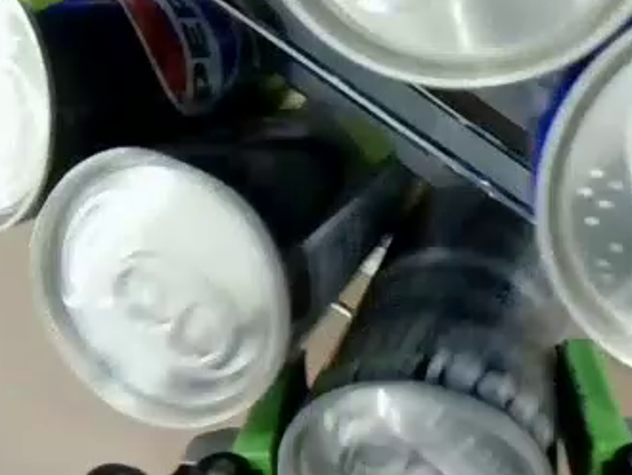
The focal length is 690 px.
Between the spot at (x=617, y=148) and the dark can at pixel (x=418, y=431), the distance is six centimetres.
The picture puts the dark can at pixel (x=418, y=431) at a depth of eleven centimetres.
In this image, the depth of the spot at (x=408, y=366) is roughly eleven centimetres.
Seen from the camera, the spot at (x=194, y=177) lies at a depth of eleven centimetres.
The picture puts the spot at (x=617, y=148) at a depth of seven centimetres.
